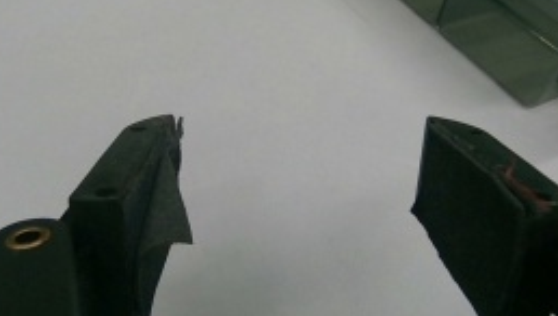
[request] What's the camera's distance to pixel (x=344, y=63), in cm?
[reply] 22.0 centimeters
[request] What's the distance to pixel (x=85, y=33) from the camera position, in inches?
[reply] 8.7 inches
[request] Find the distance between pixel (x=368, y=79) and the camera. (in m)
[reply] 0.215 meters
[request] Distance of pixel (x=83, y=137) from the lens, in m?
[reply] 0.179 meters
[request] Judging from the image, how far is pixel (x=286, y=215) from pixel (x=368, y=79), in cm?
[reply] 8.4 centimeters
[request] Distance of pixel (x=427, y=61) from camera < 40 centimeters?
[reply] yes
